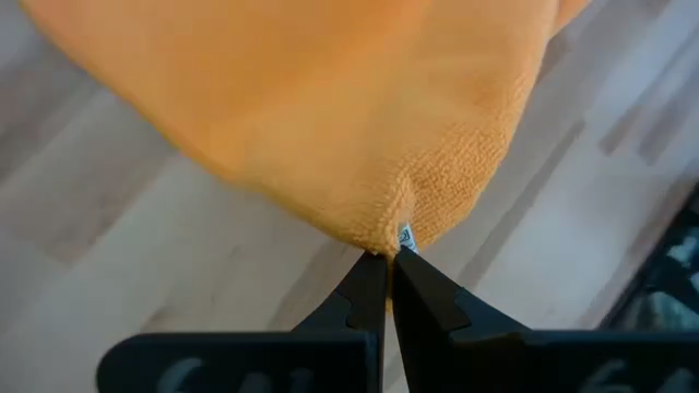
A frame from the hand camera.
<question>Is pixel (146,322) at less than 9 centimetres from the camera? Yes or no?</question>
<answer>No.</answer>
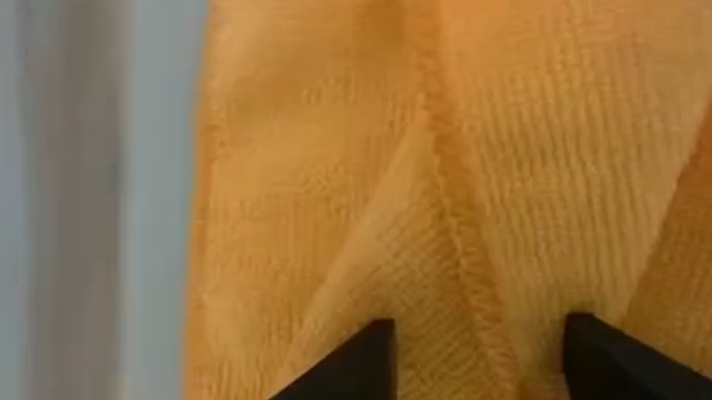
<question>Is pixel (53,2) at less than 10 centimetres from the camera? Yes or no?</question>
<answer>No.</answer>
